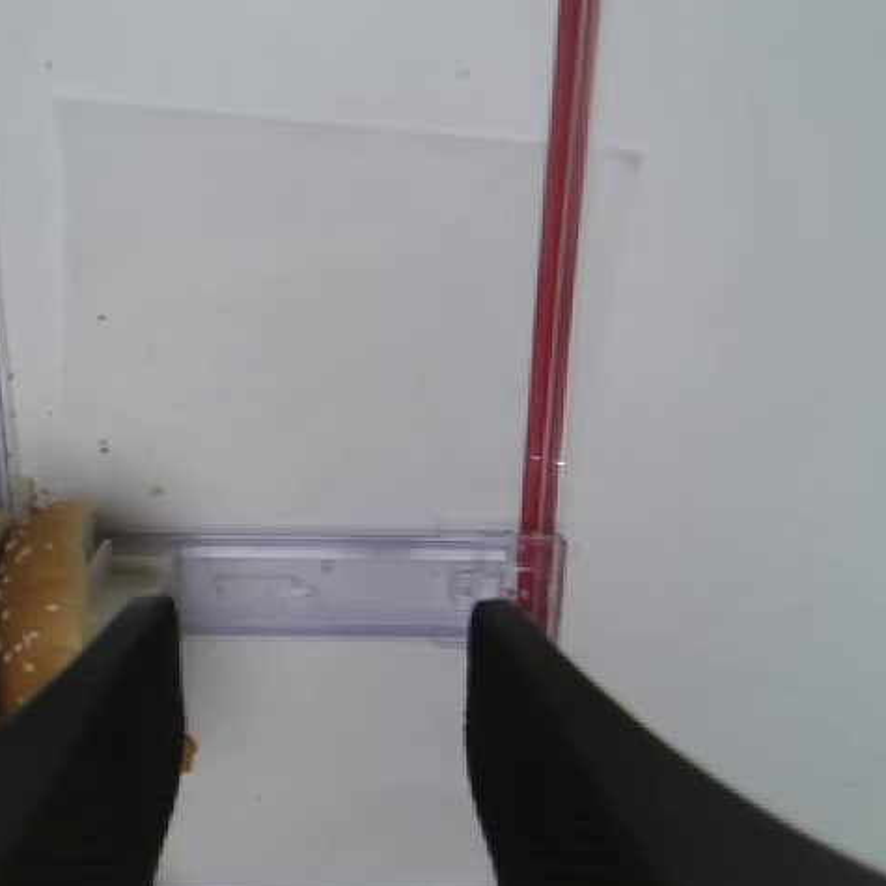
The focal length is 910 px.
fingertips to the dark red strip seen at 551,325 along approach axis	150 millimetres.
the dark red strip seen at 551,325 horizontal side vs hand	Right.
